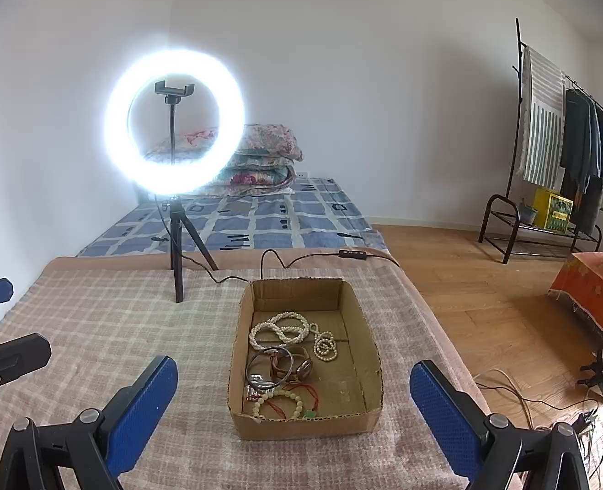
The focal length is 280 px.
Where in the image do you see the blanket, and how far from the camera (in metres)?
(115, 323), 0.429 metres

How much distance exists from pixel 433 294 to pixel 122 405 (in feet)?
4.168

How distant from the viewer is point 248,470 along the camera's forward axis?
22.8 centimetres

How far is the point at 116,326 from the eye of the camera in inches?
16.62

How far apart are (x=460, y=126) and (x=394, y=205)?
0.775 meters

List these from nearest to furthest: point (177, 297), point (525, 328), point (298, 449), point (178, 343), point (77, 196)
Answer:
1. point (298, 449)
2. point (178, 343)
3. point (177, 297)
4. point (77, 196)
5. point (525, 328)

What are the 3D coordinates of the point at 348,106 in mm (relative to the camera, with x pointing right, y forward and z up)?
(290, 1579, 862)

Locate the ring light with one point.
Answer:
[173,120]

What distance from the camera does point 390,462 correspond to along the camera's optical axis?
9.32 inches

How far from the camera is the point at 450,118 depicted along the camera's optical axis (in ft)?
5.268

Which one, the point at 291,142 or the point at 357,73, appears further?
the point at 357,73

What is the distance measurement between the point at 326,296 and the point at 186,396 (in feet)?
0.931

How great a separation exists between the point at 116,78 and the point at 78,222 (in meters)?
0.652

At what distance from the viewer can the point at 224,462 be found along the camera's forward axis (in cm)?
23.3

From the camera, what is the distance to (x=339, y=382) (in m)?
0.342

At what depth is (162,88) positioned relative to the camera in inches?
15.45

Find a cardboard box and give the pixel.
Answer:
[374, 396]

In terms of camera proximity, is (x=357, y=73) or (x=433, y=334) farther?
(x=357, y=73)

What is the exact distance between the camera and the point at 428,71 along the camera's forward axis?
146.7 centimetres

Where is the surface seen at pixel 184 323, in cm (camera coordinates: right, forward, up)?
(-20.5, 44.9, -13.4)
